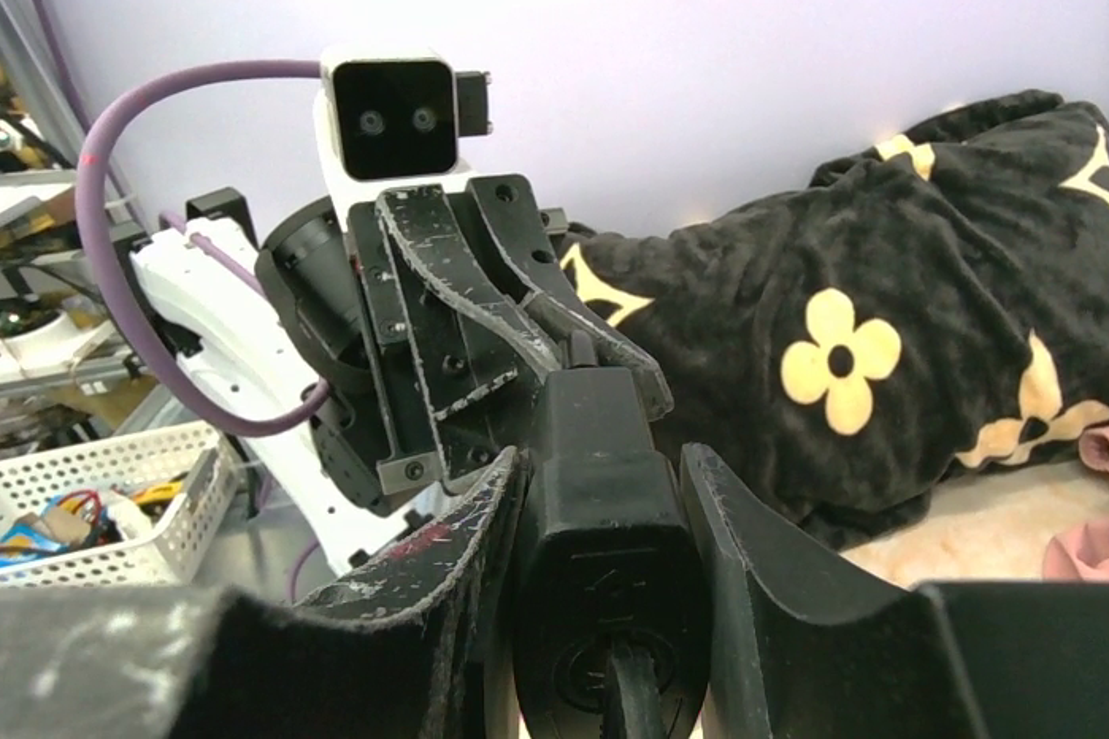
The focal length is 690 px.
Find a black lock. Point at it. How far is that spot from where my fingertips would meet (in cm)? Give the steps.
Where the fingertips would meet: pixel (619, 458), depth ≈ 14.9 cm
Black lock: pixel (611, 587), depth ≈ 9.5 cm
Forward = object depth - fingertip depth = 9.5 - 14.9 = -5.4 cm
Right of the fingertips ≈ 0.0 cm
Down from the fingertips ≈ 1.1 cm
Distance = √(forward² + right² + down²) = √((-5.4)² + 0.0² + 1.1²) = 5.5 cm
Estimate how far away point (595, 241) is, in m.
0.633
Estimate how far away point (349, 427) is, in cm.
31.7
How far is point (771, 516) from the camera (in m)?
0.102
